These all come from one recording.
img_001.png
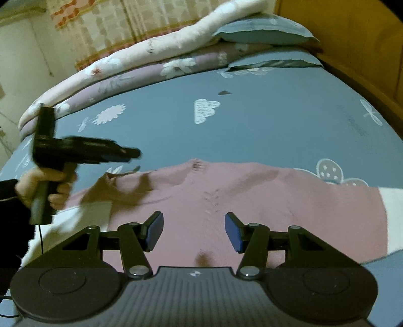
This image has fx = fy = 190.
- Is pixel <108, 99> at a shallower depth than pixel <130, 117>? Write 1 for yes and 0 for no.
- 0
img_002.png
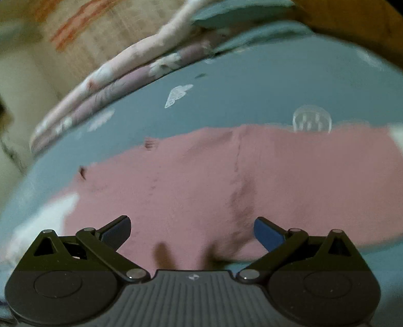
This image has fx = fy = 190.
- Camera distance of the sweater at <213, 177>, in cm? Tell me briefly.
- 19.9 centimetres.
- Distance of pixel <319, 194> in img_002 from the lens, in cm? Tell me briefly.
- It's roughly 13.5 centimetres from the lens.
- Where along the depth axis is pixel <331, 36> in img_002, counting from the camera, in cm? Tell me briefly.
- Pixel <331, 36> in img_002 sits about 41.9 centimetres away.
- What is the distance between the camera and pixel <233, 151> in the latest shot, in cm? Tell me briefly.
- Maybe 21.5 centimetres.
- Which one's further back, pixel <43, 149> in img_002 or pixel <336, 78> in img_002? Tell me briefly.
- I think pixel <43, 149> in img_002.
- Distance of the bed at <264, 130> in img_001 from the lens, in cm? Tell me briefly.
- The depth is 37.0 centimetres.
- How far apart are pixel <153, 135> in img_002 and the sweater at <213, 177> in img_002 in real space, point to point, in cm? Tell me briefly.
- Straight line: 19.2 centimetres.
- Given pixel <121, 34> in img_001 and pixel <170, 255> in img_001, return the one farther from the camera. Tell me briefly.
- That would be pixel <121, 34> in img_001.
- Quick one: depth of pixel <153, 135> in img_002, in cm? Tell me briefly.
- That's 34.8 centimetres.
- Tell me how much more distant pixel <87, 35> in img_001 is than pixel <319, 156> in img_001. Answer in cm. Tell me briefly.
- It's 134.8 centimetres farther away.
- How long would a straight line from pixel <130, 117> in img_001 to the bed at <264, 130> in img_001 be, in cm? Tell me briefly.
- They're about 41.9 centimetres apart.
